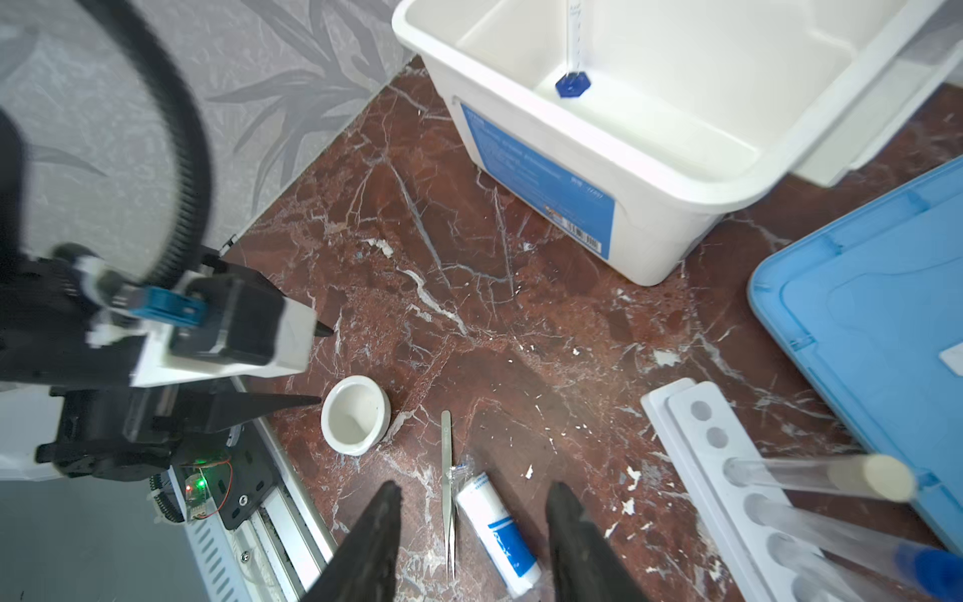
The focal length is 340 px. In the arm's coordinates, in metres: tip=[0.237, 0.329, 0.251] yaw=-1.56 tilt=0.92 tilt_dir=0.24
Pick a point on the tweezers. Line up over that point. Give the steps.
Tweezers: pixel (447, 484)
Where the gripper would land: (543, 474)
Offset right in the image ≈ -0.088 m
Offset up in the image ≈ -0.008 m
Image right, in the arm's axes = (cos(yaw), sin(yaw)) = (cos(-1.56), sin(-1.56)) = (0.011, -1.000)
Image up, in the arm's axes = (-sin(yaw), cos(yaw)) = (1.000, 0.011)
Move = offset right × image right + offset up × image up = -0.088 × (0.011, -1.000) + (-0.008) × (1.000, 0.011) = (-0.009, 0.088) m
Goal = tip + move = (0.237, 0.329) + (-0.009, 0.088) = (0.228, 0.417) m
Distance to move = √((-0.009)² + 0.088²) = 0.088 m
Lined up to begin with (within 0.02 m)? 0.088 ≥ 0.02, so no
